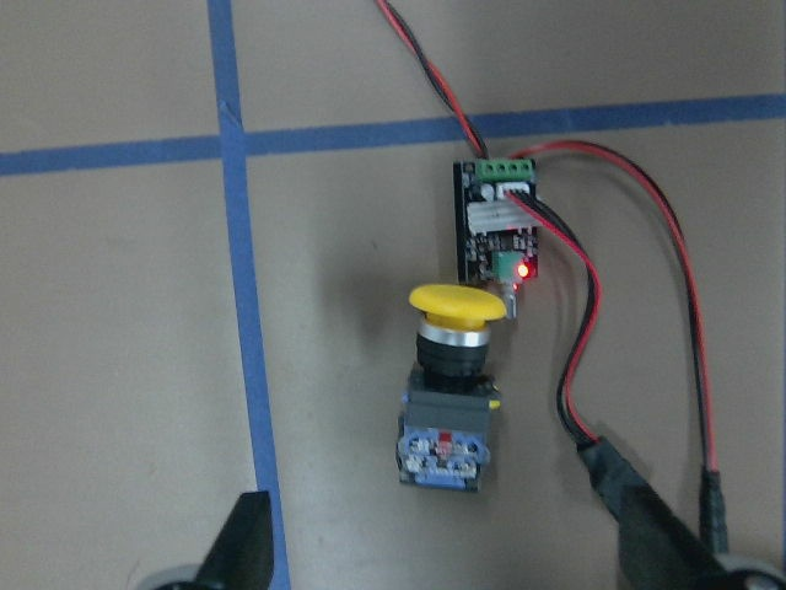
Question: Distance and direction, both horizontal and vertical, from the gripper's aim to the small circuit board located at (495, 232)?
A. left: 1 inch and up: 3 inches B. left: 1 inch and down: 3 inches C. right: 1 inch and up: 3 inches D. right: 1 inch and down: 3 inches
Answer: C

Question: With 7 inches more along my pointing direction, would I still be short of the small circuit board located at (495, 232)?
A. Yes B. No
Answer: B

